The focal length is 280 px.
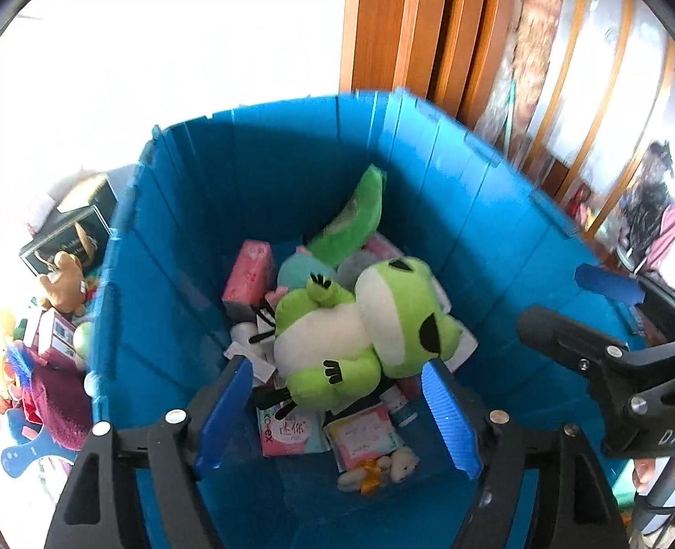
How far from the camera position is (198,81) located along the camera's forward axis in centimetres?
41.4

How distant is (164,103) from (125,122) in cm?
9.0

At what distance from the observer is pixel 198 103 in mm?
451

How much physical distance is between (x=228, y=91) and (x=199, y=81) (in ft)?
0.229

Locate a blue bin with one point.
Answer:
[191,234]

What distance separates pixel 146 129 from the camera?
16.63 inches

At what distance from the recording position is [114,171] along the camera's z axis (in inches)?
17.29

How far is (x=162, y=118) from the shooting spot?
0.429 metres

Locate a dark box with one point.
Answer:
(68, 239)

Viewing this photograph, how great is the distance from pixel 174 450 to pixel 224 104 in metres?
0.625

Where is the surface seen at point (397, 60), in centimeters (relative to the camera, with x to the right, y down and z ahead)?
(13.0, -47.2, 47.4)

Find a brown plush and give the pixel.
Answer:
[63, 282]

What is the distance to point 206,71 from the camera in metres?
0.405

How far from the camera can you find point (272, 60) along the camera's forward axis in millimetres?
454

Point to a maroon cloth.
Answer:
(57, 409)

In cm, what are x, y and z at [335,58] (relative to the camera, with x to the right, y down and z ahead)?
(-0.3, -50.0, 50.8)

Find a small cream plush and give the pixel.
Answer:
(384, 465)

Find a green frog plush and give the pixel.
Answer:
(363, 330)

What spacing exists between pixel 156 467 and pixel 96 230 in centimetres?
58.8

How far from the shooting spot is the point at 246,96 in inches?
19.52
